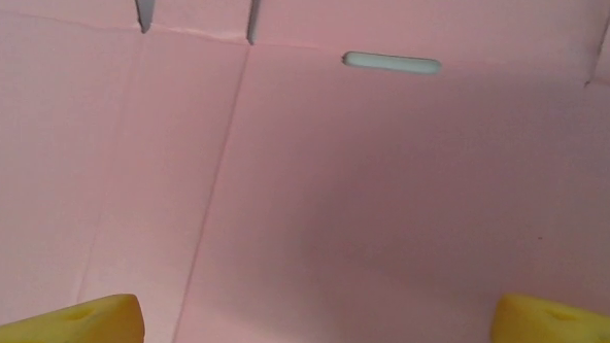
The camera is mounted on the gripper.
The distance from the fingertips to the paper box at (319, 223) is 3.0 centimeters.
